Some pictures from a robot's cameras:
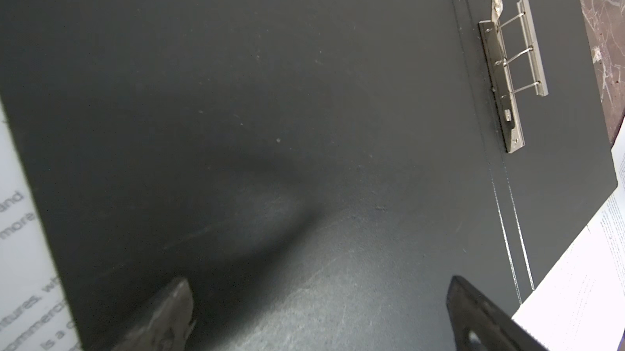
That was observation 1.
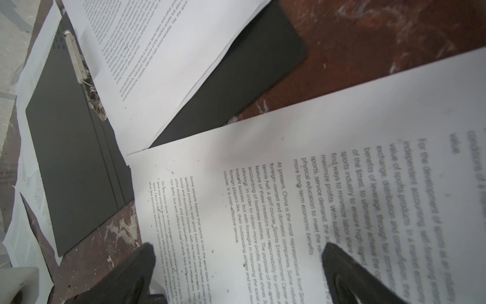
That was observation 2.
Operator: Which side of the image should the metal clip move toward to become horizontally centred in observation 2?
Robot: Right
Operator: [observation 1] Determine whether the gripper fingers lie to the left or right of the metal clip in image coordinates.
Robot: Left
